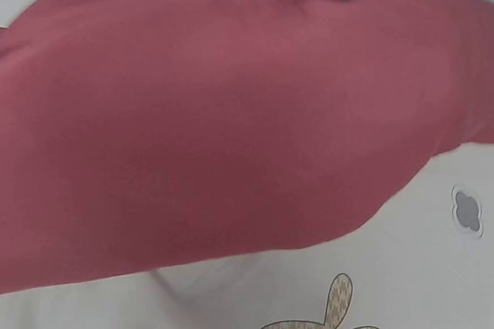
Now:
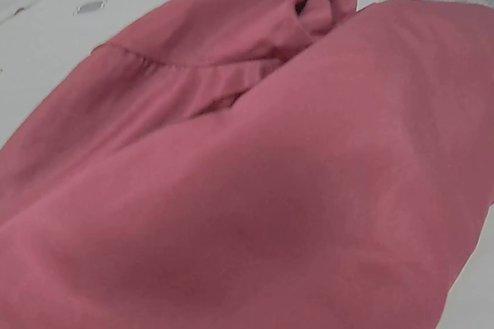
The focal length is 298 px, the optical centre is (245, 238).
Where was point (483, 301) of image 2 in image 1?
[437, 208]
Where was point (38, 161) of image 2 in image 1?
out of view
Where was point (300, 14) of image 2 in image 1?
out of view
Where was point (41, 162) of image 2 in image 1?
out of view
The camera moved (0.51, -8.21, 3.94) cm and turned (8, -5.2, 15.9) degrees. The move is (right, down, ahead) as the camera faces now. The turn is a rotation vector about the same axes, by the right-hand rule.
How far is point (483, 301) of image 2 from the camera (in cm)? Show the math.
Same point in image 1: (437, 208)
Lens distortion: too large to triangulate
Depth by eye ≈ 16.6 cm
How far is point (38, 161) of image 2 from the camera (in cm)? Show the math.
Same point in image 1: out of view, so can't triangulate
Depth by eye ≈ 15.4 cm
